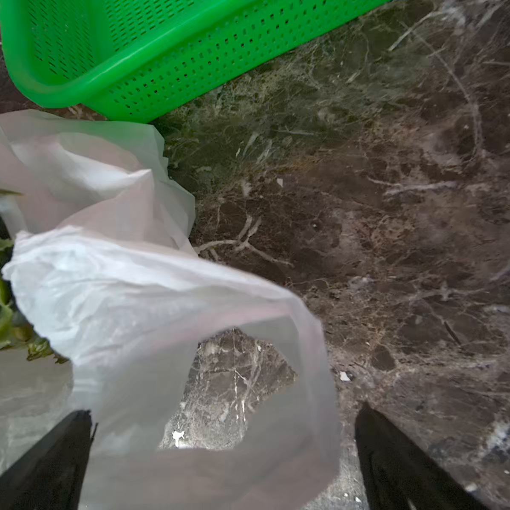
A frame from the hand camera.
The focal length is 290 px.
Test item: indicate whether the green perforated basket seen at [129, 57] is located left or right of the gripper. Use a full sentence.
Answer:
The green perforated basket lies to the gripper's left.
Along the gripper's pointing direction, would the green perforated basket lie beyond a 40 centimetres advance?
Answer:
no
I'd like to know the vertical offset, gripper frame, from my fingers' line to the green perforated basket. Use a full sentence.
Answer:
The gripper's vertical error to the green perforated basket, expressed in its own frame, is 11.7 centimetres up.
